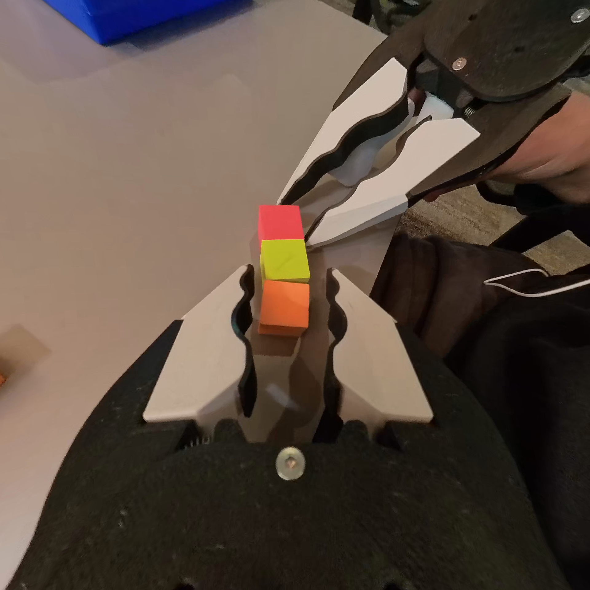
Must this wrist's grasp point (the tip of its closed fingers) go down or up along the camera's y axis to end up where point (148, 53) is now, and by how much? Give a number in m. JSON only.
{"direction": "up", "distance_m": 0.196}

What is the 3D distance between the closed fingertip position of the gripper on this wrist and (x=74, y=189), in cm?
15.3

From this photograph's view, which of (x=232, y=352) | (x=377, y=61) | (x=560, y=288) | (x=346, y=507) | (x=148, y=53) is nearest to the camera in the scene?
(x=346, y=507)

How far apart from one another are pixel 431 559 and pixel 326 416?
0.11 meters

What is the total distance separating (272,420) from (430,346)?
0.13 m

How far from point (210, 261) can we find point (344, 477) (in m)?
0.14

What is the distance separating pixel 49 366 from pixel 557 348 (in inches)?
10.43

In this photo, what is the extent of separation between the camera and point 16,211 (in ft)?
0.49

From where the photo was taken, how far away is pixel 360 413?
6.8 cm

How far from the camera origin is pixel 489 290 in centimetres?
21.9

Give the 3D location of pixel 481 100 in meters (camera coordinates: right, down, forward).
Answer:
(0.090, -0.094, 0.119)

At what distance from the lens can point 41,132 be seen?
17.0cm

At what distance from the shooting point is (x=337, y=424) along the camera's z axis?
0.14m

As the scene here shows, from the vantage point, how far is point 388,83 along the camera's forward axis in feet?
0.45

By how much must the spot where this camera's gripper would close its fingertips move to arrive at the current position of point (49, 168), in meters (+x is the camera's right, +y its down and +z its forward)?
(-0.161, -0.068, 0.010)

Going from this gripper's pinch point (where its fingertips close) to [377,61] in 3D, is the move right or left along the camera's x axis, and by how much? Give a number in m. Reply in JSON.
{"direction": "right", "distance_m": 0.047}

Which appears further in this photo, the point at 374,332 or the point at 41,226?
the point at 41,226

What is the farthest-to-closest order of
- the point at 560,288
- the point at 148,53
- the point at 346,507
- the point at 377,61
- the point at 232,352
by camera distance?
1. the point at 148,53
2. the point at 560,288
3. the point at 377,61
4. the point at 232,352
5. the point at 346,507

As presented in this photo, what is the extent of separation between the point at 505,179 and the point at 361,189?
0.13m

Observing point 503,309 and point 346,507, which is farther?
point 503,309

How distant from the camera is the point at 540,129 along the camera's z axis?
0.455 feet

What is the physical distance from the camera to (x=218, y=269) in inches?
6.29

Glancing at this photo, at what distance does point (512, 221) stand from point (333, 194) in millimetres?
1453

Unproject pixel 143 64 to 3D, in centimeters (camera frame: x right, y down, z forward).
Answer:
(-12.8, -19.5, 20.9)

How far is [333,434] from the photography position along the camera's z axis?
14.1cm

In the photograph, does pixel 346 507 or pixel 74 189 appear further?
pixel 74 189

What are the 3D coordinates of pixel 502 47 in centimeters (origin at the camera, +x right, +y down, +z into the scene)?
(9.5, -11.3, 11.3)
